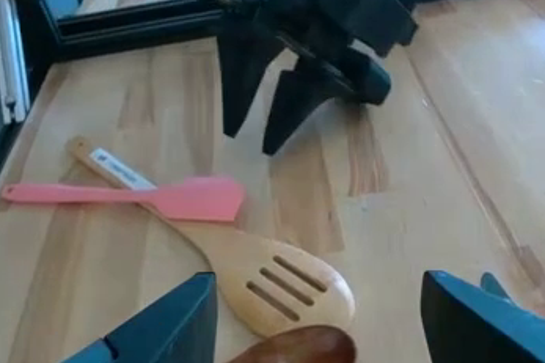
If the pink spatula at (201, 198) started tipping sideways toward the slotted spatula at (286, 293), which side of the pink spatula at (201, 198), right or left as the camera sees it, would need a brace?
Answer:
Right
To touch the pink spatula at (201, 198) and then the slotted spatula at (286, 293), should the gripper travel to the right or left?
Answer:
Right
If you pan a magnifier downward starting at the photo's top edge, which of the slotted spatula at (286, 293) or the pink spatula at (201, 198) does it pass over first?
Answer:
The pink spatula
